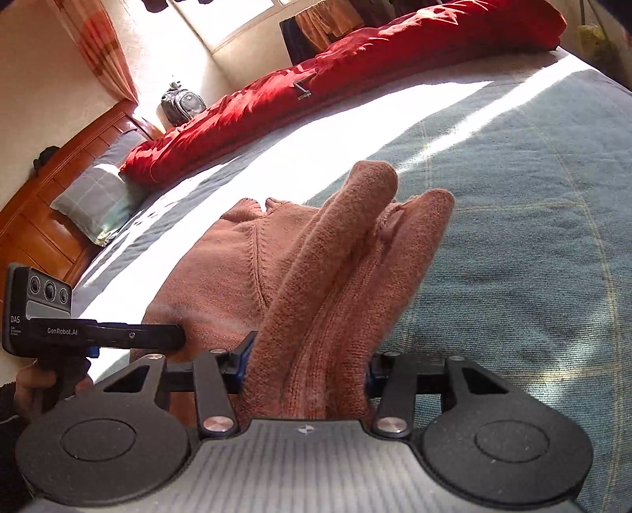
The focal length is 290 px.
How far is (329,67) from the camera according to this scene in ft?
2.077

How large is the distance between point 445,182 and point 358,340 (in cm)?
24.4

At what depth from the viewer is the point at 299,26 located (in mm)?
1337

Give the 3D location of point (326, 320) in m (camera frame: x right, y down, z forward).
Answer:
(0.007, 0.018, 0.105)

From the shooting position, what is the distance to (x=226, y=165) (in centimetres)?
80.7

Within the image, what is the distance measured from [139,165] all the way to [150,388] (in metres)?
1.436

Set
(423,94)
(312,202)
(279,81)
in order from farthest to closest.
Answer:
(279,81) > (423,94) > (312,202)

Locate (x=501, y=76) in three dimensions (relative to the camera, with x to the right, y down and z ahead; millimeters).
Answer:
(372, -373, 381)

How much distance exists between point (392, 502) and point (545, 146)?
0.367 metres

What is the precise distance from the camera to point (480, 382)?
7.1 cm

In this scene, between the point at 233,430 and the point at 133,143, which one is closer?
the point at 233,430

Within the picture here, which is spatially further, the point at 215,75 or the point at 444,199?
the point at 215,75

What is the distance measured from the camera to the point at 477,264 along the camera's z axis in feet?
0.654

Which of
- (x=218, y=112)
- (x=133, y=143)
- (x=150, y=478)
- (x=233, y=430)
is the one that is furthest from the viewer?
(x=133, y=143)

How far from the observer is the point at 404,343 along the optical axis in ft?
0.632

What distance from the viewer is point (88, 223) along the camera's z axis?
1.064m

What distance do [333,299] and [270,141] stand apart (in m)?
0.703

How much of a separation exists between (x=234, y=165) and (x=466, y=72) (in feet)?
2.057

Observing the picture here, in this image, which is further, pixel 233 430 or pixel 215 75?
pixel 215 75

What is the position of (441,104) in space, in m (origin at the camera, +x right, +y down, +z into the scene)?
(0.222, -0.276, 0.397)

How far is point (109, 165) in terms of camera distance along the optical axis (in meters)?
1.155

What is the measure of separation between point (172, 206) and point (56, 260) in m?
0.794

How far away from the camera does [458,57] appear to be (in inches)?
19.36
